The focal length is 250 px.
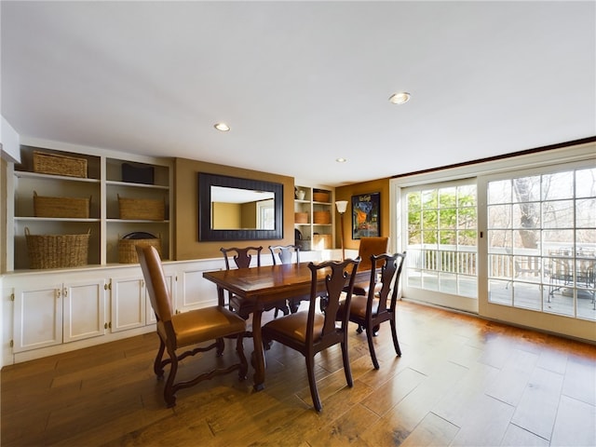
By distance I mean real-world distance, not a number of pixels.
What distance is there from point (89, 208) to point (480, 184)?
5.04 m

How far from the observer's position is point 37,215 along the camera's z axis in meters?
2.54

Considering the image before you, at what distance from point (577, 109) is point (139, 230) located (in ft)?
15.4

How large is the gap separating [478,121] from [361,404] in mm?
2478

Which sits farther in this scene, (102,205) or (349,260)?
(102,205)

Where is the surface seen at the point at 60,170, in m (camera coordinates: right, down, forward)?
(-2.53, -0.56, 2.62)

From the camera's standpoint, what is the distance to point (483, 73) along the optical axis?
1.48 metres

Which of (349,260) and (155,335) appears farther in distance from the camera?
(155,335)

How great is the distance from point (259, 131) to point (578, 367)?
11.7ft

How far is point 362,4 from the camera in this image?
1.03m

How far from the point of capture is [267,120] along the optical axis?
2.14 metres

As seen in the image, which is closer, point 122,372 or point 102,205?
point 122,372

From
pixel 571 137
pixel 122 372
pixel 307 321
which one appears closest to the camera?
pixel 307 321

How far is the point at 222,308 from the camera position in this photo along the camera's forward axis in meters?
2.19

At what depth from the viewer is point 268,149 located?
9.64 ft

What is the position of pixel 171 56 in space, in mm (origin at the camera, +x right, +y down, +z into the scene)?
(-687, -910, 1339)

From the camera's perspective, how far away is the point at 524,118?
82.8 inches

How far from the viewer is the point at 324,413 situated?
1629 millimetres

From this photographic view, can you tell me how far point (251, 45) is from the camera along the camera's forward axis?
126 centimetres

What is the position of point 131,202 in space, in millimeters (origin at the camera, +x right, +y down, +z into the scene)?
(-2052, -259, 3035)

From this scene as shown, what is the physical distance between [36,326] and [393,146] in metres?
4.09

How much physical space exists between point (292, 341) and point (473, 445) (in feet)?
3.89

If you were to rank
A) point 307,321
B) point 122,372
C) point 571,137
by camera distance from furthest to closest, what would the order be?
1. point 571,137
2. point 122,372
3. point 307,321
